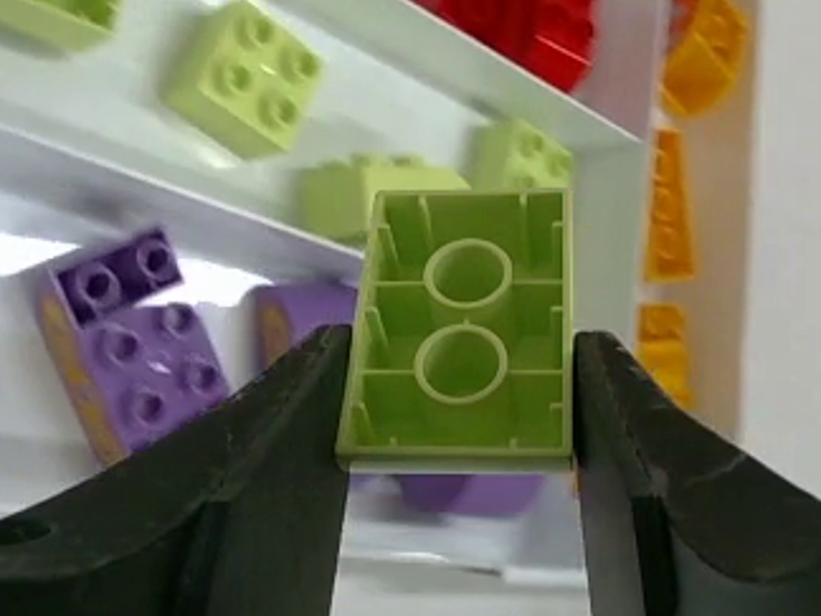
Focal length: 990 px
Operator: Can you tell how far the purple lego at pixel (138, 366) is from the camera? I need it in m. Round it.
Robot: About 0.24 m
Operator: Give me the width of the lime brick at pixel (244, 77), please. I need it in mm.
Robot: About 35 mm
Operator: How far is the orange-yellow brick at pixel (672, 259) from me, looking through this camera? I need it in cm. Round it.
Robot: About 41 cm
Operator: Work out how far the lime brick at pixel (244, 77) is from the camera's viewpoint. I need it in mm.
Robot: About 266 mm
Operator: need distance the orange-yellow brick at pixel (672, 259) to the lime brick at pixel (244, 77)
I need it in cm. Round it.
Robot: About 21 cm
